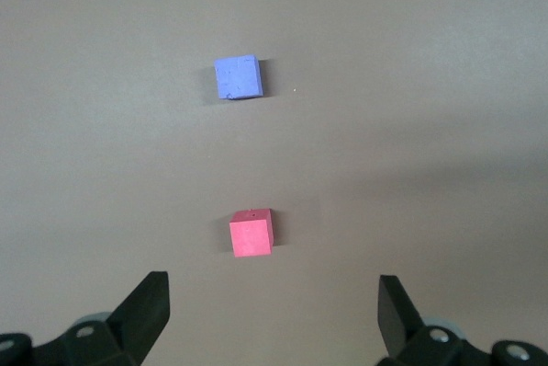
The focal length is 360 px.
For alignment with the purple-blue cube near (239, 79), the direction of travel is left.
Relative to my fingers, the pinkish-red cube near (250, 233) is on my left.
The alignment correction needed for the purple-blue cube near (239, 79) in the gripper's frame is 7.6 cm left and 14.9 cm up.
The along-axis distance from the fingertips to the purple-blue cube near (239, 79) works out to 38.0 cm.
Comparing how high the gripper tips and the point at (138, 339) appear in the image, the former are higher.
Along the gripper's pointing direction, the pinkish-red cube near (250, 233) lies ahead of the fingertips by 39.6 cm.
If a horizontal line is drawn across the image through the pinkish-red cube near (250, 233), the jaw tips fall below it.
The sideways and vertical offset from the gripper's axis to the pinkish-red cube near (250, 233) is 6.4 cm left and 8.9 cm down.
